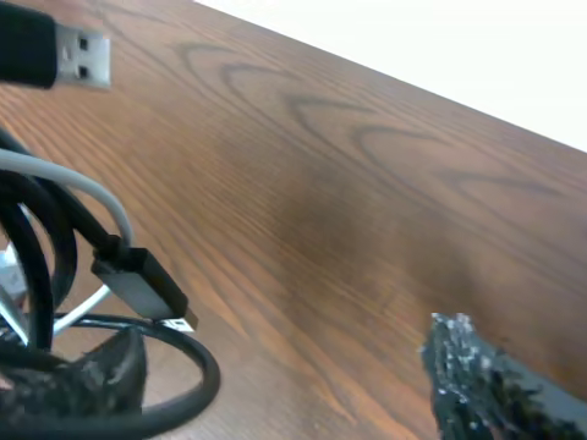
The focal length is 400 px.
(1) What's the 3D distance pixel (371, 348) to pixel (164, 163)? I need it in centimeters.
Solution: 29.0 cm
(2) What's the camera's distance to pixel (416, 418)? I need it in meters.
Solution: 0.294 m
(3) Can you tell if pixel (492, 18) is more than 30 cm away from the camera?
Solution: yes
